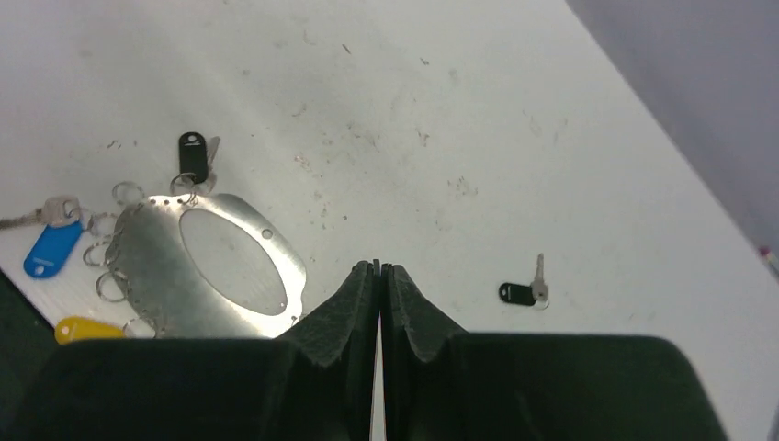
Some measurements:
**If the wrist camera rolled 180 degrees about its lens axis, on which side of the black-tagged key located at x=193, y=152 would the blue-tagged key located at x=52, y=248 appear, right or left?**
Right.

**After rotating the image a quarter turn to the left, would the yellow-tagged key located at x=76, y=328 sit below or above the black-tagged key located at x=193, y=152?**
Below.

